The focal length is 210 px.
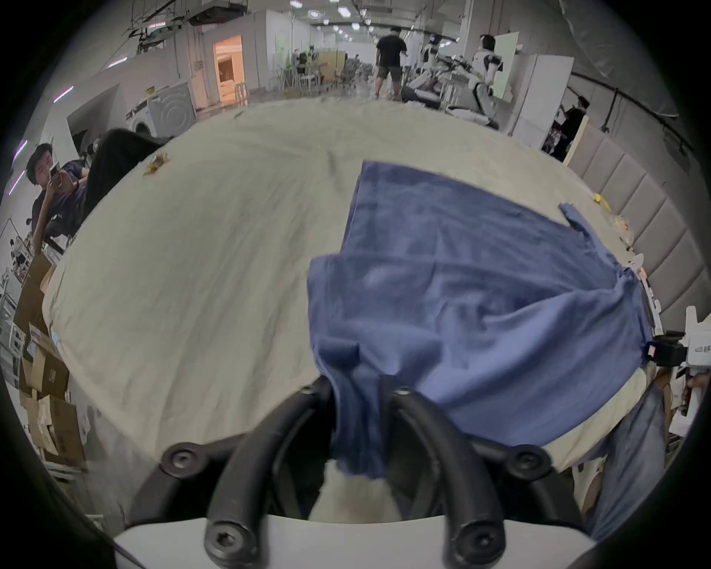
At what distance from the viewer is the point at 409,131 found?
394 millimetres

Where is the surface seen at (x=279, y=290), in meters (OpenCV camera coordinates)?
(-0.062, 0.004, 0.162)

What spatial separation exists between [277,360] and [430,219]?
188mm

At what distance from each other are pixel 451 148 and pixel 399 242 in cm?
35.6

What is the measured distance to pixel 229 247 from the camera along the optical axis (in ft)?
0.591

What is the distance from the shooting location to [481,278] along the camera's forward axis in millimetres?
158

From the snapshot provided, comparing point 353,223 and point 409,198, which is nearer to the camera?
point 353,223

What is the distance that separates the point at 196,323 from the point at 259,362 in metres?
0.067

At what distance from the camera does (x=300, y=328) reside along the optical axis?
14.9cm

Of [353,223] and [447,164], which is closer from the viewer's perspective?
[353,223]

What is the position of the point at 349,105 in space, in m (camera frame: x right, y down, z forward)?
(-0.023, -0.606, 0.543)

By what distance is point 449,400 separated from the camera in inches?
4.54

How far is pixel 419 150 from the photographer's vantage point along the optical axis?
321 millimetres

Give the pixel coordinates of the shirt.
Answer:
(482, 288)

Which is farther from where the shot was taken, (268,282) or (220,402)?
(268,282)

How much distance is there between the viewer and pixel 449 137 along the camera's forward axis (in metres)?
0.412

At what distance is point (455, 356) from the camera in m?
0.129

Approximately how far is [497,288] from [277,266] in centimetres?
19.0
